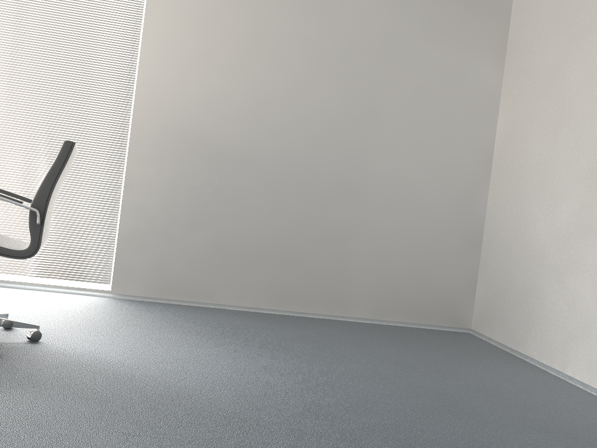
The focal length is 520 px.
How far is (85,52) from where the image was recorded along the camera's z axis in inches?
163

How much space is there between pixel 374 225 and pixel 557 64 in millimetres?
1841

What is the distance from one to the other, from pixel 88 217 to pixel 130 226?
0.36 metres

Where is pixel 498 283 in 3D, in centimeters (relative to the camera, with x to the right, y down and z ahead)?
(164, 49, 425)

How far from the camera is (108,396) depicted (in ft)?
6.81

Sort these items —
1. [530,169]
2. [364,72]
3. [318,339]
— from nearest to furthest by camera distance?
[318,339] < [530,169] < [364,72]

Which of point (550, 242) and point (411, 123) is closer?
point (550, 242)

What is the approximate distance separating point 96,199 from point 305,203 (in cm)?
170

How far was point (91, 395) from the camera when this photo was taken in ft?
6.80

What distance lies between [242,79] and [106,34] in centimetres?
114

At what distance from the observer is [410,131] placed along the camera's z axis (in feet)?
14.7

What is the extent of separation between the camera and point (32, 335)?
2.67 meters

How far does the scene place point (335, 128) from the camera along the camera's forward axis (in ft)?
14.4

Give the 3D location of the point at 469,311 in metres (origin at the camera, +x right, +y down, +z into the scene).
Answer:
(1.52, 0.77, 4.59)

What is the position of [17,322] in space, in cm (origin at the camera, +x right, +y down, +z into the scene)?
(-145, 51, 268)

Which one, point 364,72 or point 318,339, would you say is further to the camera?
point 364,72

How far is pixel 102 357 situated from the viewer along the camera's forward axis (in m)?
2.58

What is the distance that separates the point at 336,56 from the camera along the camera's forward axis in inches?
172

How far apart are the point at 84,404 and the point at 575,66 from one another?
3658 mm

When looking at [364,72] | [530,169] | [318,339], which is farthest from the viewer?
[364,72]

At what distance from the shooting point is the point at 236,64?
425cm

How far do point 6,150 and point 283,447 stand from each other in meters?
3.47

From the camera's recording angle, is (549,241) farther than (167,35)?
No
